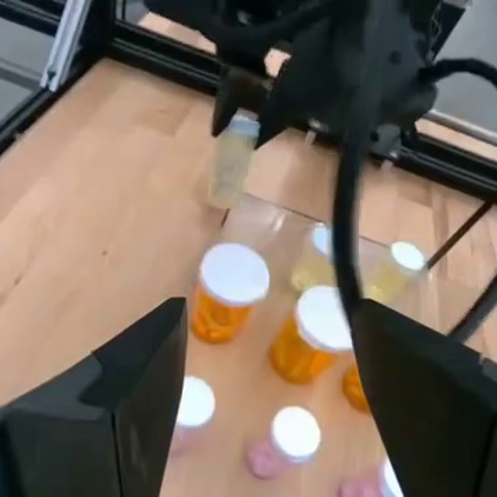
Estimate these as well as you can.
What up/down adjustment of the end effector, in its own frame, centers it on the pink bottle located at (286, 449)?
Down by 12 cm.
Estimate how far the pink bottle located at (286, 449) sits to the left or right of the gripper tips.
Right by 2 cm.
The pink bottle located at (286, 449): still ahead of the fingertips after they advance 5 cm in the direction they face? Yes or no?
Yes.
